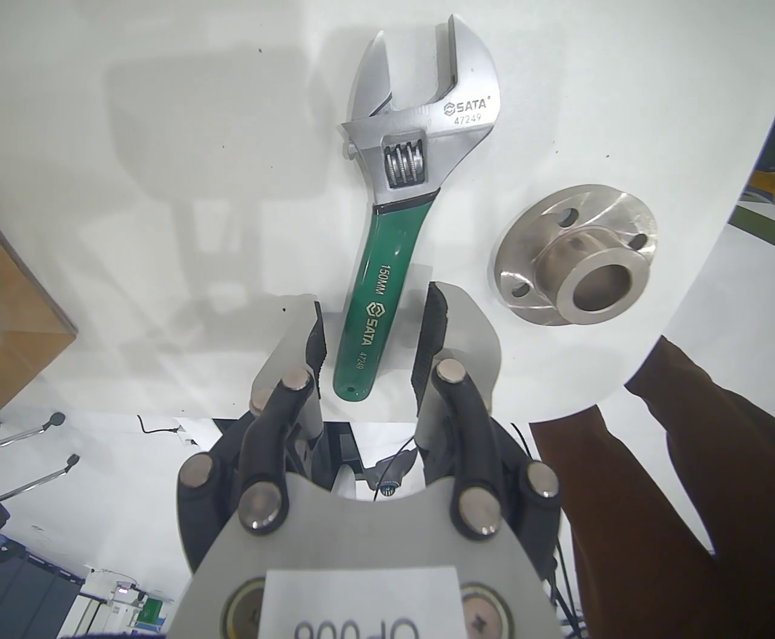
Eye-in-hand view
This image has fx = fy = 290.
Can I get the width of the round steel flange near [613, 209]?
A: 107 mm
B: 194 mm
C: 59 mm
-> C
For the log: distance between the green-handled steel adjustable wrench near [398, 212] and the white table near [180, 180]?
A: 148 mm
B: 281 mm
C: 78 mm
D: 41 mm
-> C
